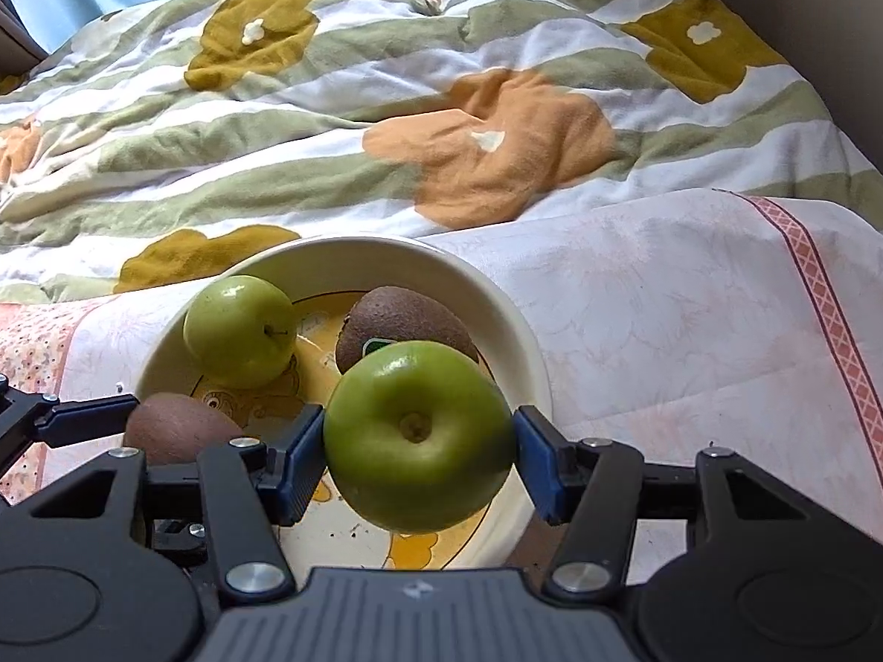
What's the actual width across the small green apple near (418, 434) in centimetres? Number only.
4.3
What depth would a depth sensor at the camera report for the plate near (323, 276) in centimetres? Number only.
28.8
